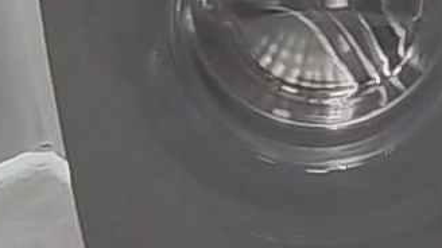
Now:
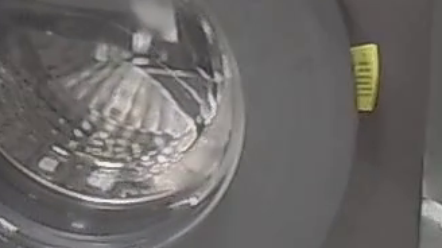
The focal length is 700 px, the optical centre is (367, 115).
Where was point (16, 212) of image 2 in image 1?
[250, 131]
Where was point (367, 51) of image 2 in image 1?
out of view
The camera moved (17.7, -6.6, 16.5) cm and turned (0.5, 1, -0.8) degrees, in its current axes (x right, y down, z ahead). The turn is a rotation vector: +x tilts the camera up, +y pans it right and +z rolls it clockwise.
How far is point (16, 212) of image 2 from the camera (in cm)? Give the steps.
Match in image 1: (250, 131)
Lens distortion: too large to triangulate
Estimated depth: about 59.6 cm
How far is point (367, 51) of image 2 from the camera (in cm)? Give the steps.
Match in image 1: out of view, so can't triangulate
Estimated depth: about 53.8 cm
